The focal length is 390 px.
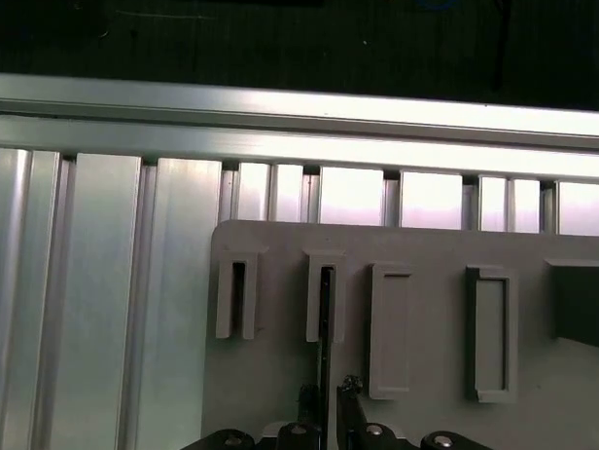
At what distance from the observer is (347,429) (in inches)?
4.55

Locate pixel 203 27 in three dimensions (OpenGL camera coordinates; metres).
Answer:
(-0.252, 0.518, -1.017)

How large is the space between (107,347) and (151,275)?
39mm

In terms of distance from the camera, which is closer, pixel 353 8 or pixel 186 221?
pixel 186 221

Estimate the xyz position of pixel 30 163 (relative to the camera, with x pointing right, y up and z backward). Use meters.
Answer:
(-0.130, 0.030, -0.185)

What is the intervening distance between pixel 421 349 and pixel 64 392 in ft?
0.55

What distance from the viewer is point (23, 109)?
0.612 ft

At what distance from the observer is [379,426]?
0.12 m

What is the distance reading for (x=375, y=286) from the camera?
168 millimetres

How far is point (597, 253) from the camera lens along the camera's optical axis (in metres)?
0.18

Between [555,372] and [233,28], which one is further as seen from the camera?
[233,28]

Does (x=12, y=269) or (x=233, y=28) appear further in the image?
(x=233, y=28)

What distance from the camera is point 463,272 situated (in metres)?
0.18

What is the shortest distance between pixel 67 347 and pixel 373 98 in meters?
0.19

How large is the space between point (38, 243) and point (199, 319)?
0.282ft

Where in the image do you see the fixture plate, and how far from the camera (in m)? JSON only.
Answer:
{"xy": [272, 385], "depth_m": 0.174}

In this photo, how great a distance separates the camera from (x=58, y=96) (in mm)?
186

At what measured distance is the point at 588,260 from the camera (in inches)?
7.23
